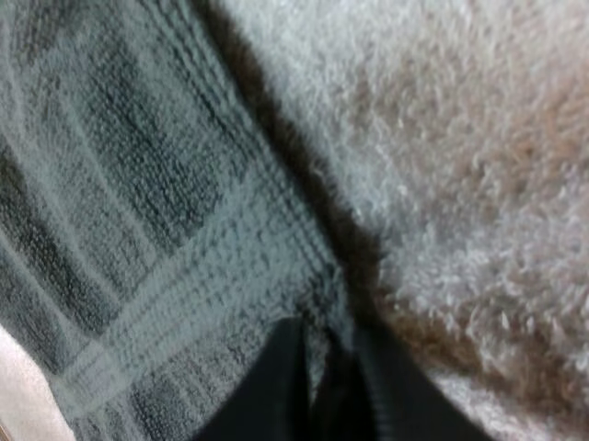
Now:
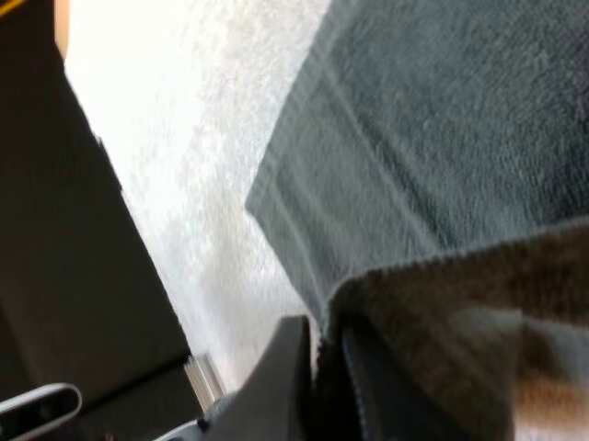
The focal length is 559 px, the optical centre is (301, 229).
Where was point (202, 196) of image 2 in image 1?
out of view
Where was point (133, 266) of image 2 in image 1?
out of view
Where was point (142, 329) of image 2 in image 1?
out of view
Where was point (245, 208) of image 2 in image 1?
out of view
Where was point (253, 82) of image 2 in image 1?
out of view
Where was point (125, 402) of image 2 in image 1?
out of view
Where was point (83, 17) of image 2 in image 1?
out of view
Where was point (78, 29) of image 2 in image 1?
out of view
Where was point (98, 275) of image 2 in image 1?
out of view
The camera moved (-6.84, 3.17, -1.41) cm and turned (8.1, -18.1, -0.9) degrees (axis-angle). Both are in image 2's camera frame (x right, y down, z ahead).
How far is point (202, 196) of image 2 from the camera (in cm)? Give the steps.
Match in image 1: out of view, so can't triangulate
Estimated depth ≈ 49.6 cm
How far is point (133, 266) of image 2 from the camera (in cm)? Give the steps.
Match in image 1: out of view, so can't triangulate
Estimated depth ≈ 105.3 cm
